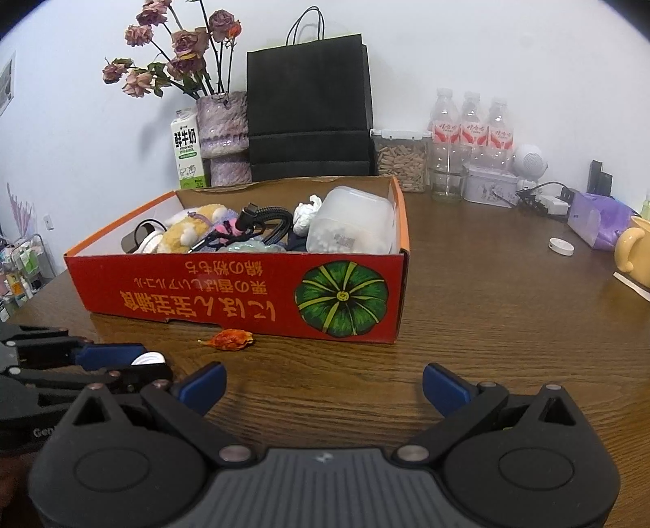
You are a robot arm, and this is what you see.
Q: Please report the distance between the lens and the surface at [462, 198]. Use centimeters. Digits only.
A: 50.6
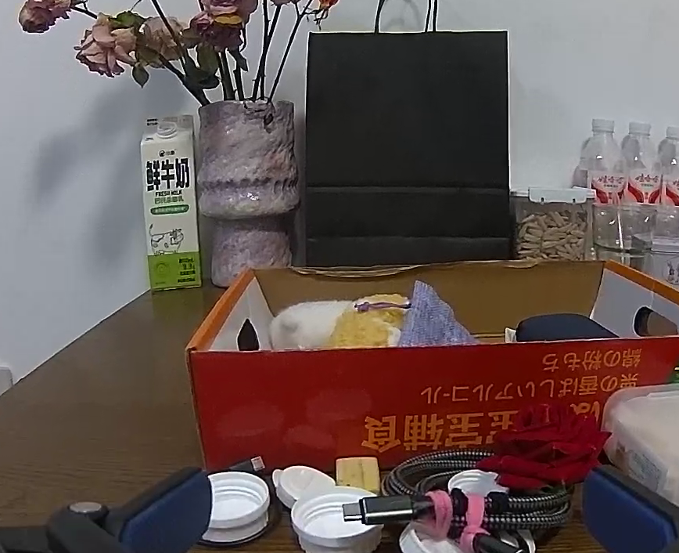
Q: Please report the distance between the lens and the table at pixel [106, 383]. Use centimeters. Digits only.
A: 43.9
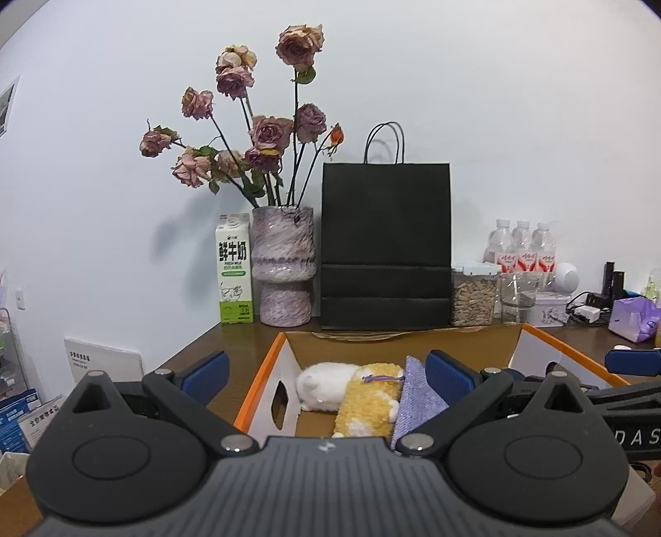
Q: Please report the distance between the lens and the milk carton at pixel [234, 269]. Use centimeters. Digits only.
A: 61.8
